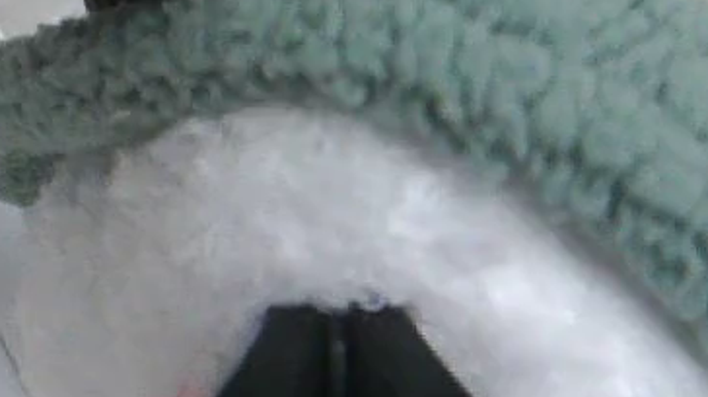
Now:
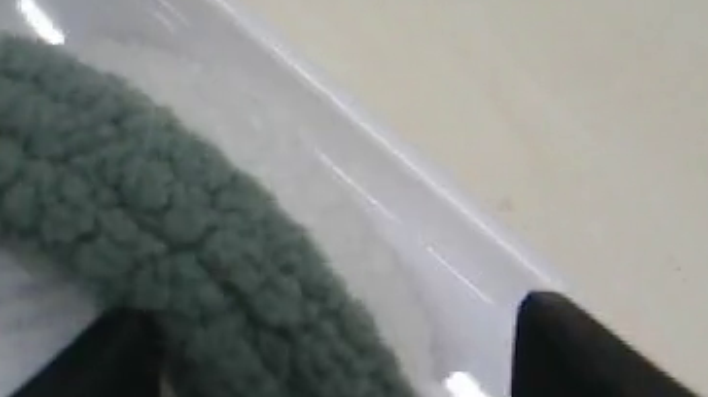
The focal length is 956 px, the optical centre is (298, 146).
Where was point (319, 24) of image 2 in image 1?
hidden
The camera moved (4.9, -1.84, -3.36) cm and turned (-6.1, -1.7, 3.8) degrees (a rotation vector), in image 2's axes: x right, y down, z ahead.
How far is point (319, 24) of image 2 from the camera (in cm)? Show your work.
Match in image 1: hidden, so can't triangulate
Estimated depth ≈ 32.3 cm
